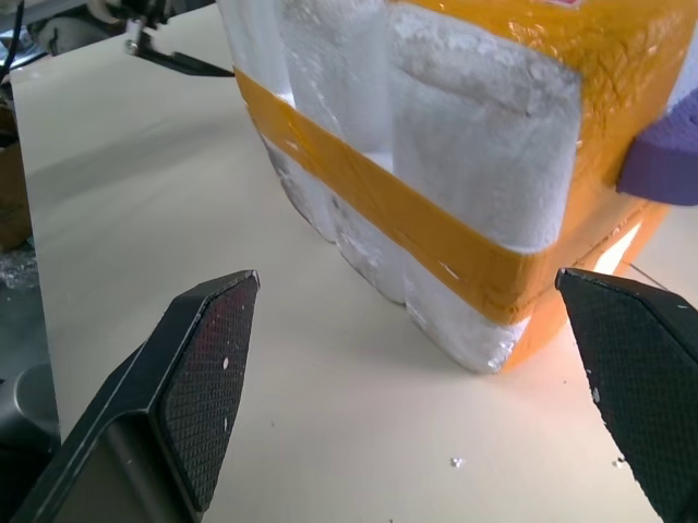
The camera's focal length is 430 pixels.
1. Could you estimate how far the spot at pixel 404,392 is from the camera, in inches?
9.7 in
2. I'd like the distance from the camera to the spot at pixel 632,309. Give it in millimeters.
75 mm
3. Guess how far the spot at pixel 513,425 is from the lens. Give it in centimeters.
22.4 cm
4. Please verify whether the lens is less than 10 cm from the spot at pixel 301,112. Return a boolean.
false
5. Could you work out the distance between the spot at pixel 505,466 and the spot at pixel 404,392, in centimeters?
6.3 cm
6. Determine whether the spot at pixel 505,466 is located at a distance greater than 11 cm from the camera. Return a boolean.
true
